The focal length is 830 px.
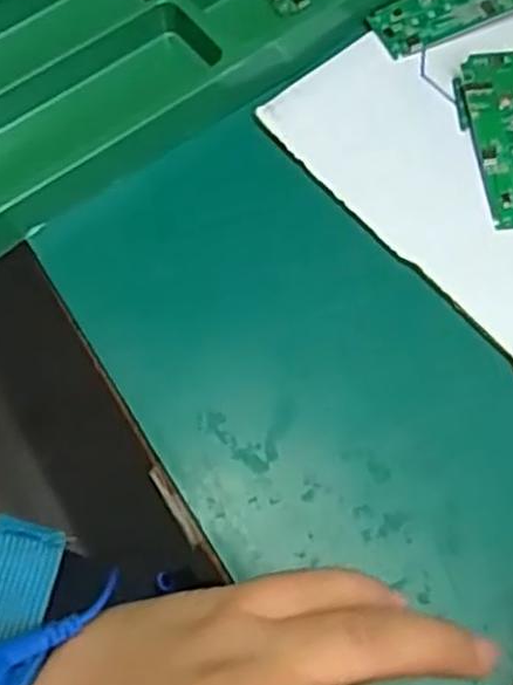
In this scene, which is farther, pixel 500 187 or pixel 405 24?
pixel 405 24

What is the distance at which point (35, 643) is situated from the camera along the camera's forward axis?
0.688 feet

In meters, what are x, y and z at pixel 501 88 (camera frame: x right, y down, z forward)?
(0.093, -0.096, 0.315)

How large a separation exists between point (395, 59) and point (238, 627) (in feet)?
0.742

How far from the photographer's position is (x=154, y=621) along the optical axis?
226 millimetres

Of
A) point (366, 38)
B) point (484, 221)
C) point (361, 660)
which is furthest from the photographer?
point (366, 38)

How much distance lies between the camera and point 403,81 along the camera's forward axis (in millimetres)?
326

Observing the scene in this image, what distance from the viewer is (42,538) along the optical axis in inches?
8.70

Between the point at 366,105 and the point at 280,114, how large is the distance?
33 millimetres

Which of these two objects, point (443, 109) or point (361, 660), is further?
point (443, 109)

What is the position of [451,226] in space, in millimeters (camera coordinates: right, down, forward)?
(70, -42, 299)

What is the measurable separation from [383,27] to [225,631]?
0.240 meters

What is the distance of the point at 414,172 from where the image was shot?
0.310 metres

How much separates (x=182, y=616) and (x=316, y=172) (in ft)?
0.546

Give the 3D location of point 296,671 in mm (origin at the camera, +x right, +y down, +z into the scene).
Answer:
(10, 84, 209)

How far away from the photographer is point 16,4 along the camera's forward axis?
1.109 feet

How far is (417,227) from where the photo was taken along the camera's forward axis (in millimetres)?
299

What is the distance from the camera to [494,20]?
33.3 cm

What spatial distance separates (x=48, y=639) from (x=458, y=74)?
9.81 inches

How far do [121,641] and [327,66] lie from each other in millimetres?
227

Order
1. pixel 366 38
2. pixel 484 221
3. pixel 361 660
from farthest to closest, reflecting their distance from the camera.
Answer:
pixel 366 38 → pixel 484 221 → pixel 361 660

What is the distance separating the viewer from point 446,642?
0.225 metres
